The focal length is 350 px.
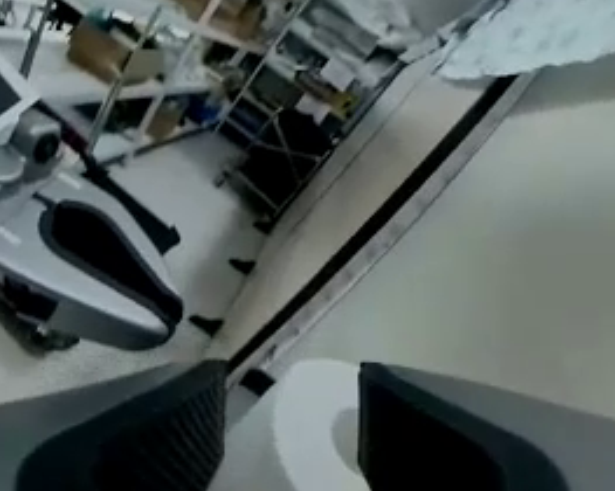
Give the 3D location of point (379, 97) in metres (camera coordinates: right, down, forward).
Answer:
(0.477, -0.952, 2.124)

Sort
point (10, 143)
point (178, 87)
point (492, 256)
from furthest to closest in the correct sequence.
point (178, 87)
point (492, 256)
point (10, 143)

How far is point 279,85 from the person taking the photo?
10.545ft

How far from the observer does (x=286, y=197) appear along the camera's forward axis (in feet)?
8.33

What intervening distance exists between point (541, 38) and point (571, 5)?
3.24 inches

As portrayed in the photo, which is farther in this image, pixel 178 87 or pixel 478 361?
pixel 178 87

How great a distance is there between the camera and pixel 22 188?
0.489 feet

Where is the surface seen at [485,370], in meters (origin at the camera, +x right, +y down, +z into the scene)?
(0.107, 0.078, 0.201)

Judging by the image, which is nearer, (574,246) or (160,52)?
(574,246)

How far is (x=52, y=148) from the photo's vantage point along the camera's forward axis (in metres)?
0.16

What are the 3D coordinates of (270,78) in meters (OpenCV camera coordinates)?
(-0.368, -1.641, 3.203)

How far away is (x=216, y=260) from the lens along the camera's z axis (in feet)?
6.62

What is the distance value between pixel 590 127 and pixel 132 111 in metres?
2.24

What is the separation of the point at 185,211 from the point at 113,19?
119.9 cm

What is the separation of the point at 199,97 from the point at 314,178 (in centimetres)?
116.3

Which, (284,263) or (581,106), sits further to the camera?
(284,263)

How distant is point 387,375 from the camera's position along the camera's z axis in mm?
92

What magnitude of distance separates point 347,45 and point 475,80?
266.3cm

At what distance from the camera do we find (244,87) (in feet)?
10.52

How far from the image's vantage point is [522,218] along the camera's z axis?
0.29m

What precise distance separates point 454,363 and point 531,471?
204mm

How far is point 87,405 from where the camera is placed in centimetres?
6.5

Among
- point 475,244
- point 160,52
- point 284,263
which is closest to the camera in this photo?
point 475,244
